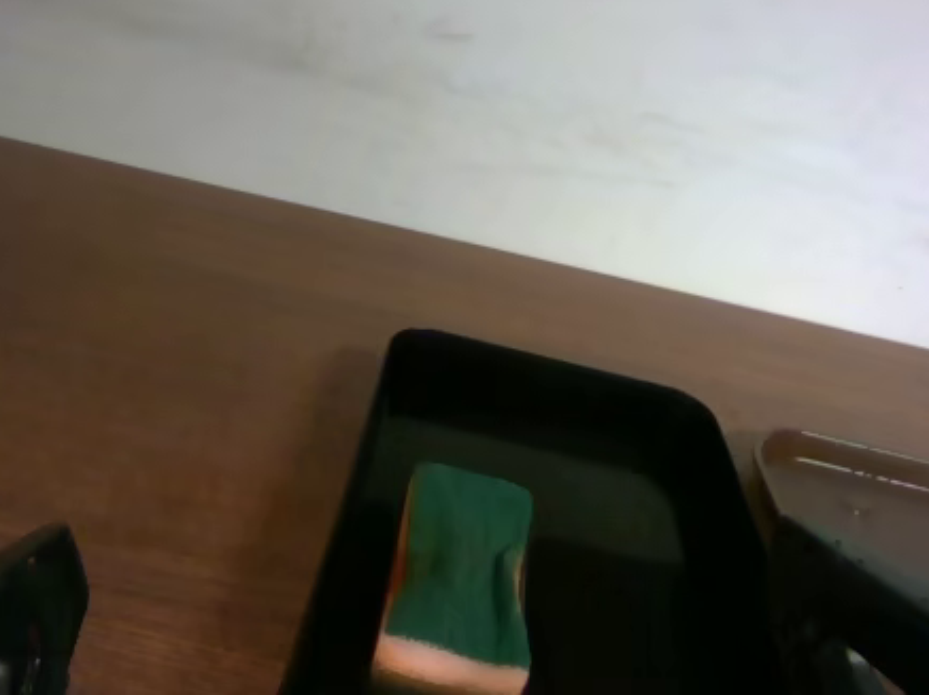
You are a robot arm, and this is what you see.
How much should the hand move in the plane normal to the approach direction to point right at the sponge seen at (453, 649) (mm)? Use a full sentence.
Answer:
Move the gripper 9 mm to the right and 140 mm down.
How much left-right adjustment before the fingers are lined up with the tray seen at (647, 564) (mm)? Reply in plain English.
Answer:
Roughly 106 mm to the right for the tray seen at (647, 564).
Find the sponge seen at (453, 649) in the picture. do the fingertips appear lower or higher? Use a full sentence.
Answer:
In the picture, the fingertips appear higher than the sponge seen at (453, 649).
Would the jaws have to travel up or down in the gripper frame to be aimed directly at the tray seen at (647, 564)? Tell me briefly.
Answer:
Move down.
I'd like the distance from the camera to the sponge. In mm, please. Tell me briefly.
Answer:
About 242 mm.
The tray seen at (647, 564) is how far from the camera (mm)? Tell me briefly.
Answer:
335 mm from the camera.
